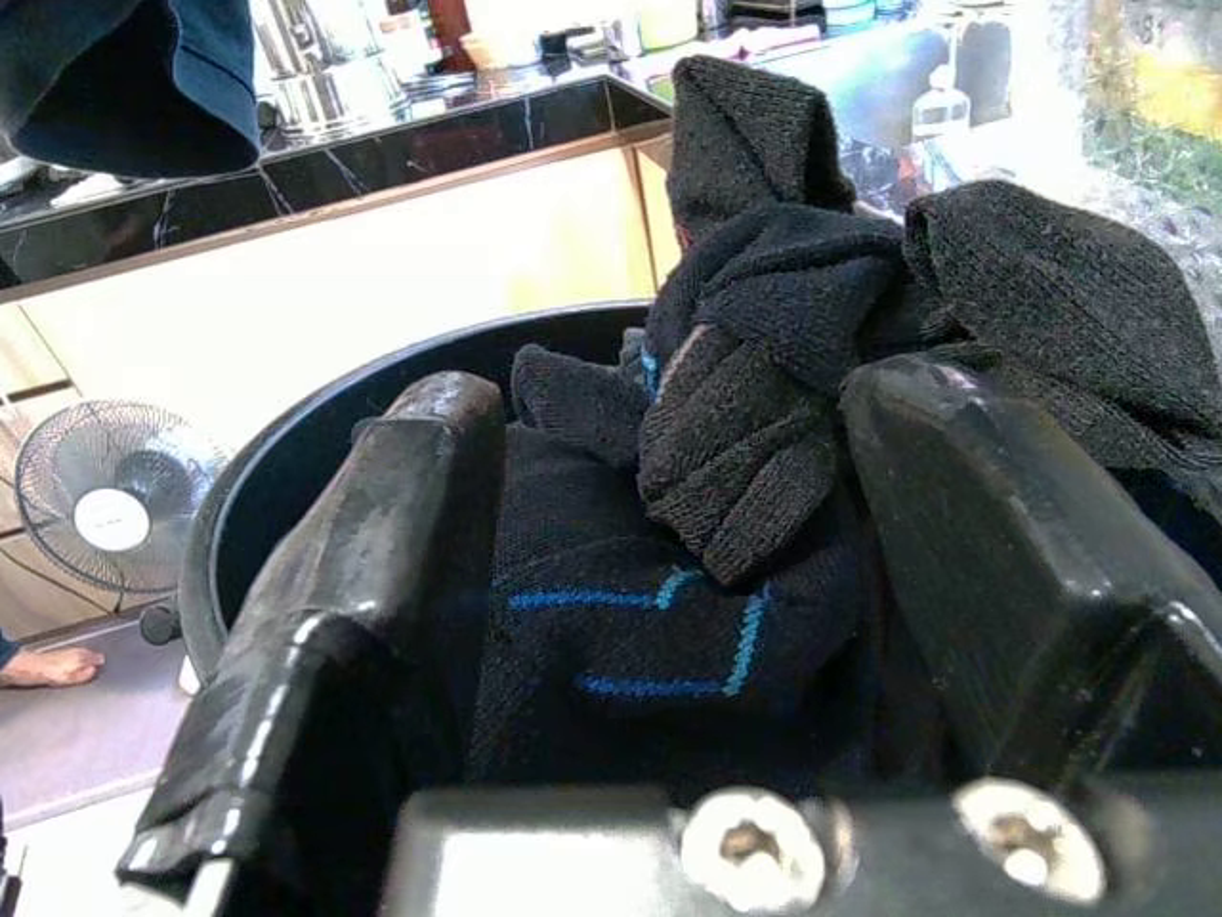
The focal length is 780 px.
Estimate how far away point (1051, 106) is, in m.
0.17
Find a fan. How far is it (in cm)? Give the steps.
Position in the image: (105, 505)
Endpoints: (75, 574), (142, 404)
Apparent size = sqrt((142 - 75)**2 + (574 - 404)**2) = 183 px
Real size ~ 23.9 cm
Distance = focal length * real size / apparent size = 780 * 23.9 / 183 = 101.9 cm
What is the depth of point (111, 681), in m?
1.06
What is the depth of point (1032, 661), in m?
0.06
